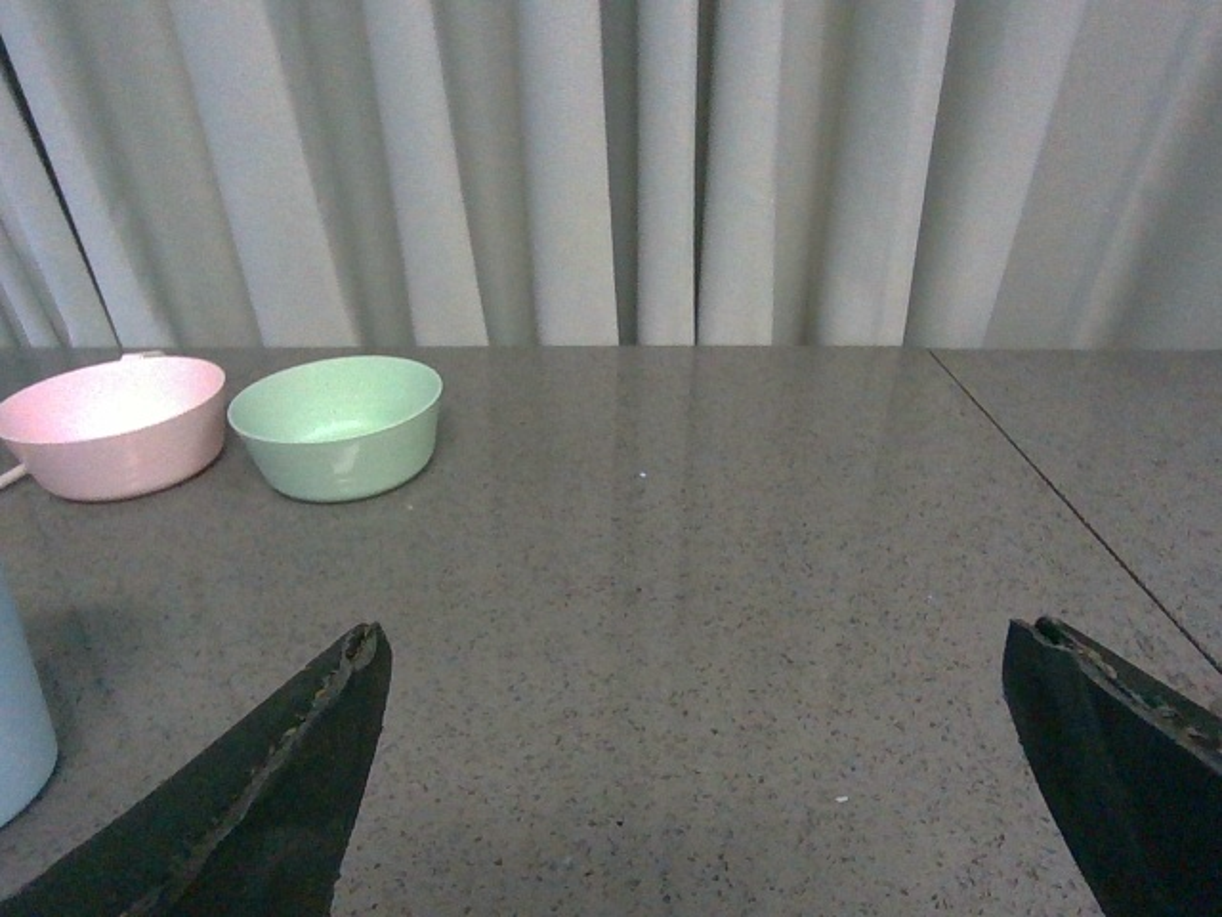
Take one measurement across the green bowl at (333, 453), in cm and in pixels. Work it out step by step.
True size ≈ 10.0 cm
Opposite edges: (244, 441), (436, 417)
Size in pixels = √((436 − 244)² + (441 − 417)²) = 193 px
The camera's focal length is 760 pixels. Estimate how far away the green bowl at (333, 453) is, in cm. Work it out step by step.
Distance = focal length × true size ÷ size in pixels = 760 × 10.0 ÷ 193 = 39.4 cm
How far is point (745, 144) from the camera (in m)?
0.552
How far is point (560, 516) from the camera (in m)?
0.410
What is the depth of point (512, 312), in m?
0.651
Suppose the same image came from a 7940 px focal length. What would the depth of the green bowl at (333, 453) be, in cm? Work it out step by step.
Distance = focal length × true size ÷ size in pixels = 7940 × 10.0 ÷ 193 = 411.4 cm
